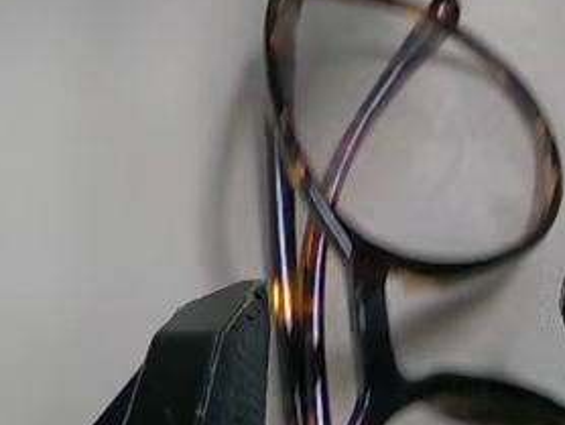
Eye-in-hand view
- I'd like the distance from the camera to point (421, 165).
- 129mm
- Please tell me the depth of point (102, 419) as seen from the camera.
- 73mm
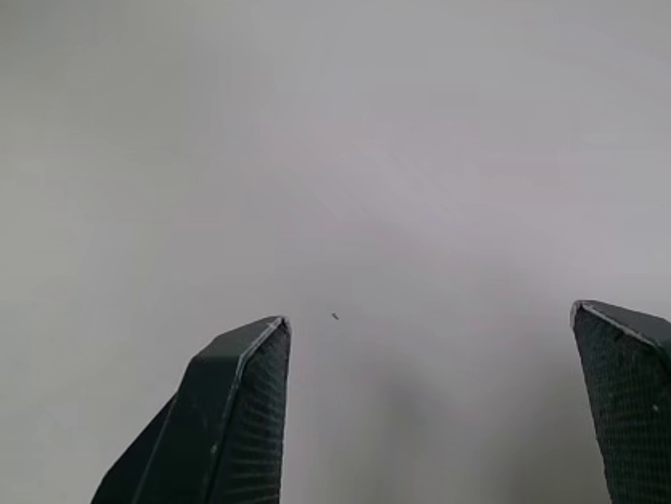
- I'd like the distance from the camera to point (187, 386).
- 72mm
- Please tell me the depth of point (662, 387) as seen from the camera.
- 69mm
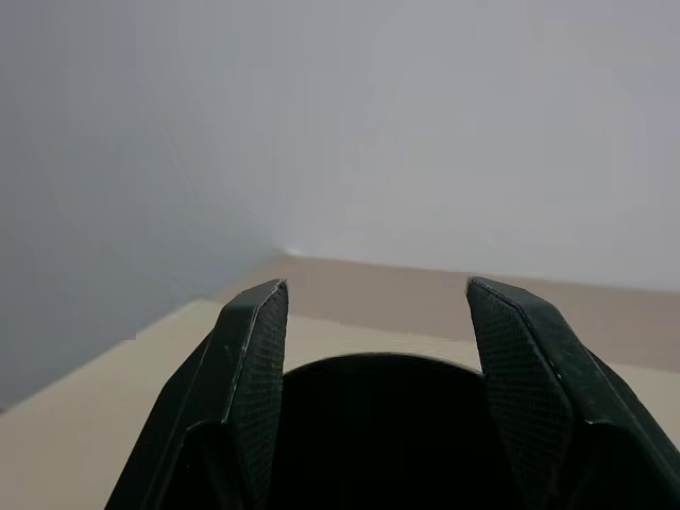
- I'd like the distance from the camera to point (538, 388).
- 65mm
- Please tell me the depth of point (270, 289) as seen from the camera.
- 89mm
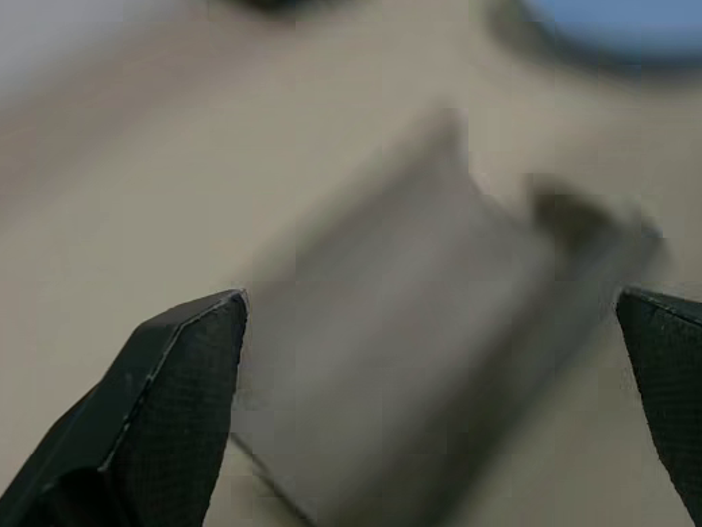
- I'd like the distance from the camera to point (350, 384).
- 192mm
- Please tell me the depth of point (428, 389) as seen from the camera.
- 181mm
